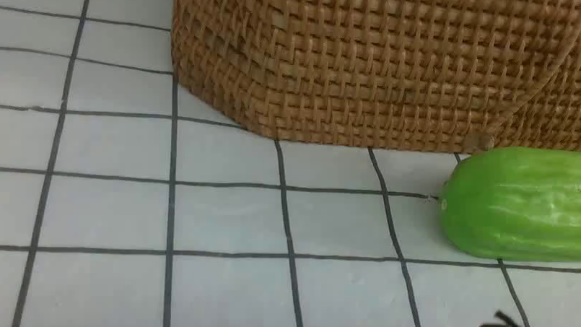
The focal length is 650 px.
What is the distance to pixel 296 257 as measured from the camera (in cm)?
28.2

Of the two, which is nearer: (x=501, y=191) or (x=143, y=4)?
(x=501, y=191)

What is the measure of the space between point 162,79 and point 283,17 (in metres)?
0.10

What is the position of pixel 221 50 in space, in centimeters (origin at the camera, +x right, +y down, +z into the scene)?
(-3.2, -5.2, 31.0)

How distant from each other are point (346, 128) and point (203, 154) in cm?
7.2

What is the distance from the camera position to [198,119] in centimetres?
33.7

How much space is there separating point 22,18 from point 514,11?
26.0 cm

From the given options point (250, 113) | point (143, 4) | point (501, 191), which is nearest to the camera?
point (501, 191)

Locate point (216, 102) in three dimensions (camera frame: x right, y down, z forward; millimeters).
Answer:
(-38, -31, 336)

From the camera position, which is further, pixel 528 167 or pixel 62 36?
pixel 62 36

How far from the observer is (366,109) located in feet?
1.03

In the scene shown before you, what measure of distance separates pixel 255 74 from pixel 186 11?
5.1 centimetres

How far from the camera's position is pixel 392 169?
33.5cm

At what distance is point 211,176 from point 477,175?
121mm

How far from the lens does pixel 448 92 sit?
0.995 feet

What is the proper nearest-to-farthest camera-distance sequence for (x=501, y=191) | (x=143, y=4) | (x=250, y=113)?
(x=501, y=191) → (x=250, y=113) → (x=143, y=4)

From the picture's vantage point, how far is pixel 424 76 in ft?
0.97

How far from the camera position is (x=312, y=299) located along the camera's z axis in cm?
26.7

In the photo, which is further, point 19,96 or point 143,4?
point 143,4

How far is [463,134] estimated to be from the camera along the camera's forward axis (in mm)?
320

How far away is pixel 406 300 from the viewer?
276mm

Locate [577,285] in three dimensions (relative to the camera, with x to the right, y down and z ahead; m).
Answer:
(0.138, 0.058, 0.304)

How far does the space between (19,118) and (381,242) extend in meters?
0.18
